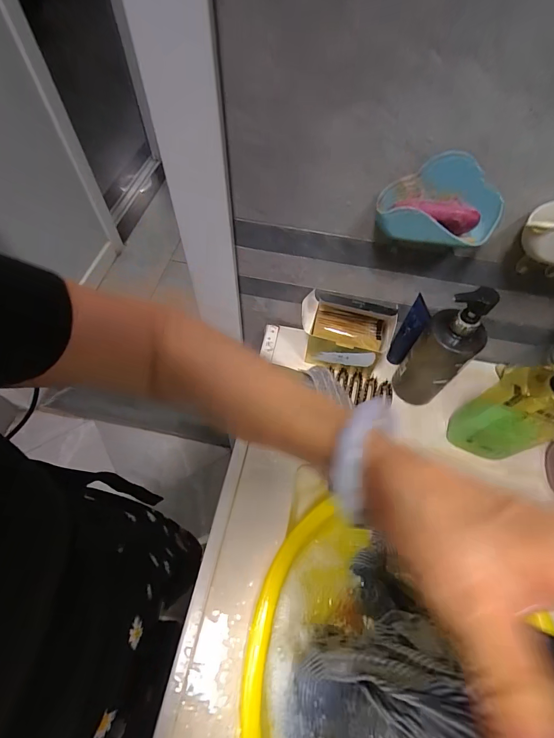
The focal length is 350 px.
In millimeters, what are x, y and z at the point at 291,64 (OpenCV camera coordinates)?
(14, -293, 332)

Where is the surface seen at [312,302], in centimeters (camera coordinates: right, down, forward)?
(5.3, -9.9, 51.6)

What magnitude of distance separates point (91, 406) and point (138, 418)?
0.181 metres

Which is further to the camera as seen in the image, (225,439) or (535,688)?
(225,439)

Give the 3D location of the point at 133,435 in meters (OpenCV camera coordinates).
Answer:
(-0.530, 0.247, 1.278)

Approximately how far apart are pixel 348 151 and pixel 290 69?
96 mm

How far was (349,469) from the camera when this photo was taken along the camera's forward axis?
0.185m

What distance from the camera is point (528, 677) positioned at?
0.103 meters

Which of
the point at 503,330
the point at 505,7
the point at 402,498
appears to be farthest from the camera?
the point at 503,330

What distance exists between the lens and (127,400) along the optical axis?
1.276 m

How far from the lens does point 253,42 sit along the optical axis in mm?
337

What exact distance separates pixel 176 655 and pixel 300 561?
18.0 centimetres

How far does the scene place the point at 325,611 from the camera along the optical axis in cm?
44.6

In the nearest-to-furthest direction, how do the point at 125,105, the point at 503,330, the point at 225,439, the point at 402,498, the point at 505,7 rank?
1. the point at 402,498
2. the point at 505,7
3. the point at 125,105
4. the point at 503,330
5. the point at 225,439

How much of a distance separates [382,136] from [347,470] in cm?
35.4

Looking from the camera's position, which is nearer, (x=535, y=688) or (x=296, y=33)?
(x=535, y=688)

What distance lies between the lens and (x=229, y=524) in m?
0.456

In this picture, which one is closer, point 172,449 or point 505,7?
point 505,7

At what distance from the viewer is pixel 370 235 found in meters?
0.419

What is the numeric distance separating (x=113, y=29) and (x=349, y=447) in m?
0.429

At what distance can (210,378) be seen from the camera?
0.776ft

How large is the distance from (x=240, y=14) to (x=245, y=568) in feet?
1.880

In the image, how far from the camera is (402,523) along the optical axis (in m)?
0.144
